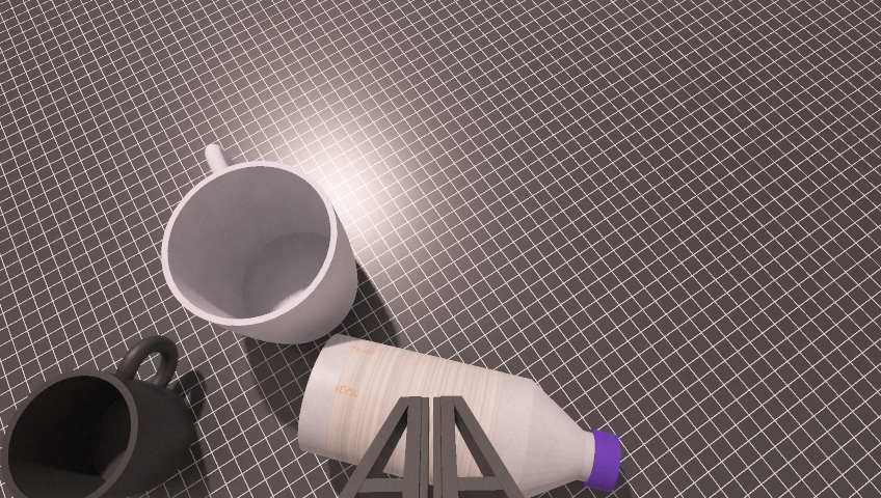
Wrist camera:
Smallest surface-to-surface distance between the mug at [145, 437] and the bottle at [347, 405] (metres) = 0.080
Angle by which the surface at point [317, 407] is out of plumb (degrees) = 75
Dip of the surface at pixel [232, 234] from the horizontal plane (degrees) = 86
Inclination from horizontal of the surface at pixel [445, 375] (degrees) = 42
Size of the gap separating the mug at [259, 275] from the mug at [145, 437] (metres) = 0.032
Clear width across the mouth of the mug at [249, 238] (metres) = 0.088
